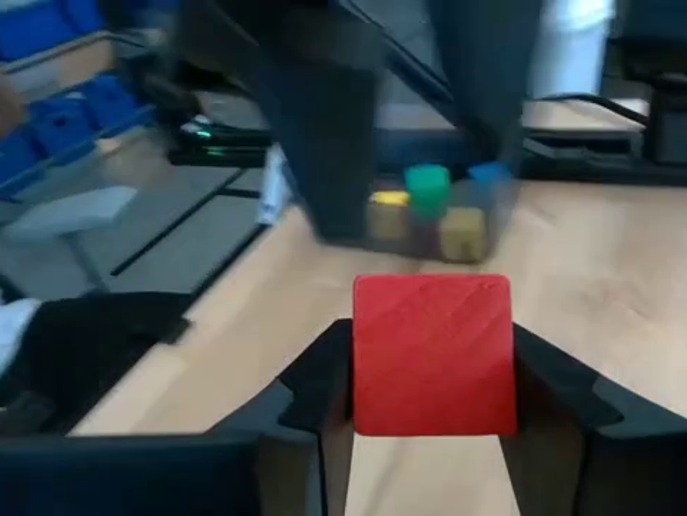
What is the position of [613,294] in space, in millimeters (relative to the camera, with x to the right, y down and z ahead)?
(188, 26, 310)

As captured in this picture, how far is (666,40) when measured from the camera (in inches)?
12.47

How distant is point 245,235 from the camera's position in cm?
49.6

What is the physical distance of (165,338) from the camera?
0.39 meters

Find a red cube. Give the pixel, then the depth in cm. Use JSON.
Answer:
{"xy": [432, 356], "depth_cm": 8.3}

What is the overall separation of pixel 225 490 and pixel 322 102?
0.333 ft

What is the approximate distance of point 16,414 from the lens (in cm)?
32.5

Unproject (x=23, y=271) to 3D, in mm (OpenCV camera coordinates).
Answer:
(-1531, 66, 2312)

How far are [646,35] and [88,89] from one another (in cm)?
353.1

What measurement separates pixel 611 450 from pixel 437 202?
0.33 meters

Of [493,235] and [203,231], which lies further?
[203,231]

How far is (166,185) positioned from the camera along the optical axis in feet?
9.31

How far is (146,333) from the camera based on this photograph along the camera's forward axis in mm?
402

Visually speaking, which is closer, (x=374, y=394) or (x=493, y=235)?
(x=374, y=394)

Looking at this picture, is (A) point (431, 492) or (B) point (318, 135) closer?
(B) point (318, 135)

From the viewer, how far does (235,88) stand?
0.17 m

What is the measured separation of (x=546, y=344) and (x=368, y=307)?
0.04 metres

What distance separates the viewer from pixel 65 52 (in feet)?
10.18
